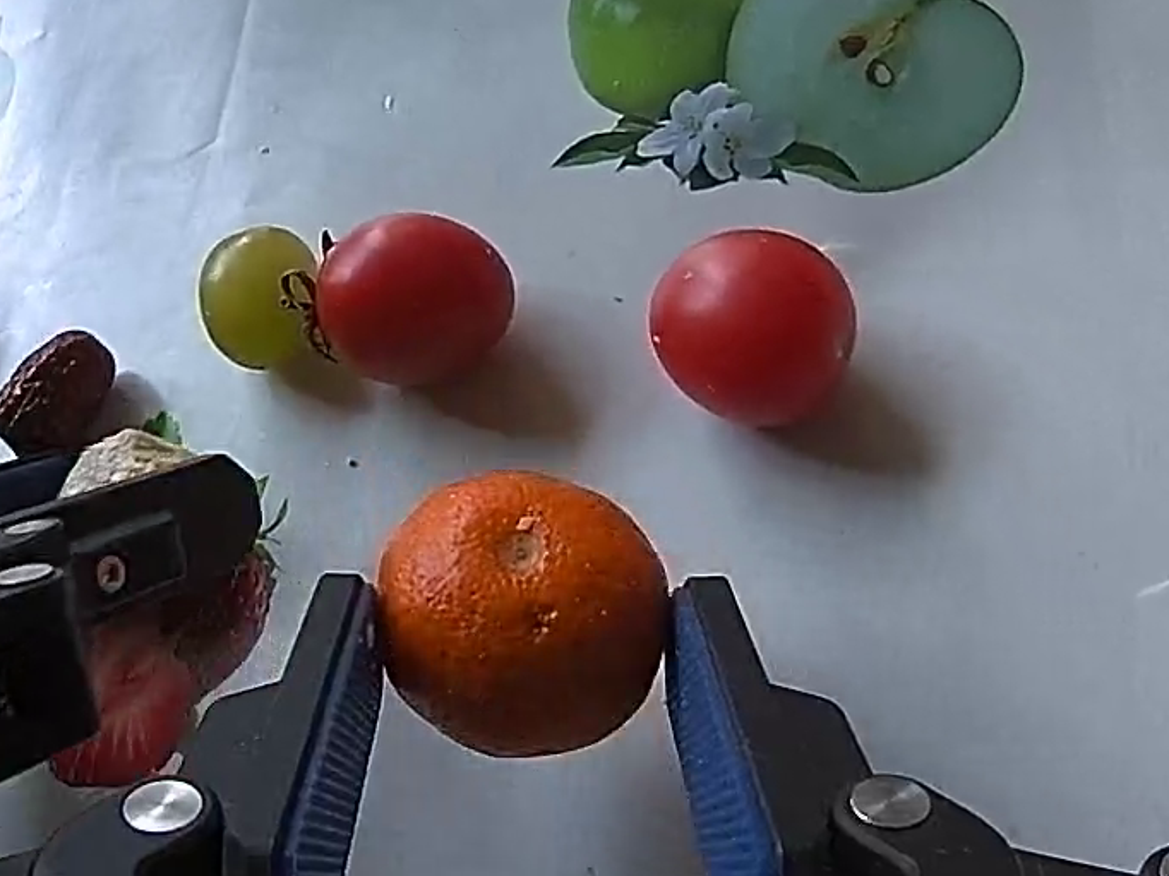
Operator: Suppose the tangerine seen at (521, 604) leans over sideways onto the green grape seen at (254, 324). Which side of the tangerine seen at (521, 604) should be propped, right or left, camera's view?
Robot: left
Operator: If I crop a thin strip at a time from the right side, which of the green grape seen at (254, 324) or the tangerine seen at (521, 604) stays in the picture longer?
Robot: the green grape
Operator: Would a camera move just long enough to touch the tangerine seen at (521, 604) be too short to touch the green grape seen at (254, 324)?
Robot: yes
